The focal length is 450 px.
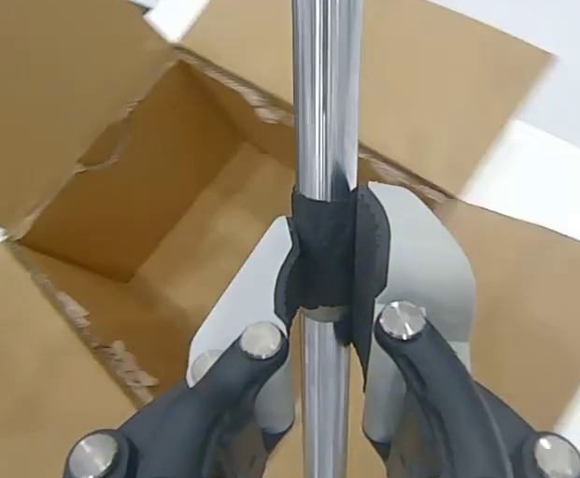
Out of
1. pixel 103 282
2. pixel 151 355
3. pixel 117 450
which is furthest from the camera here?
pixel 103 282

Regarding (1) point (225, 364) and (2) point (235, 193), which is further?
(2) point (235, 193)

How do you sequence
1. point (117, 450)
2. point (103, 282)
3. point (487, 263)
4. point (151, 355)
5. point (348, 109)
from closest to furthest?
point (117, 450)
point (348, 109)
point (487, 263)
point (151, 355)
point (103, 282)

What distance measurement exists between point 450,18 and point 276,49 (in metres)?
0.14

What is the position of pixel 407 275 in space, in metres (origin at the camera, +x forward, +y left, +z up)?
(0.092, -0.023, -0.009)

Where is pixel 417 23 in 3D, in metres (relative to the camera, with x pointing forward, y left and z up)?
(0.313, -0.092, 0.156)

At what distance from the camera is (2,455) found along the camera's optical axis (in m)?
0.32

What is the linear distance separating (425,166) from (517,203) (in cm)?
18.9

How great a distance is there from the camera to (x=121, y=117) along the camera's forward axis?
1.422 feet

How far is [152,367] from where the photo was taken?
37.3cm

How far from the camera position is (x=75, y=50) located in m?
0.39

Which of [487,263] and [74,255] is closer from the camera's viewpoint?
[487,263]

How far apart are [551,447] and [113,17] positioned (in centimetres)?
44.7

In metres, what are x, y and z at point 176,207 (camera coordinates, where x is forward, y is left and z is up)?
(0.536, 0.132, 0.030)

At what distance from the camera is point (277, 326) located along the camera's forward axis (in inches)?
3.67

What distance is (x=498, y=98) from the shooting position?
28.1 cm

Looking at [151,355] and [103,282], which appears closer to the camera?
[151,355]

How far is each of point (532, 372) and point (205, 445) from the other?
0.564 ft

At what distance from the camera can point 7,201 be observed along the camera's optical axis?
0.41 m

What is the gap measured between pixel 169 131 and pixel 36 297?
0.652 feet

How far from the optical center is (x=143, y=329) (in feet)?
1.43

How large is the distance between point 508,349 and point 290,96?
23.5 cm

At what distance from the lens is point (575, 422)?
352 millimetres
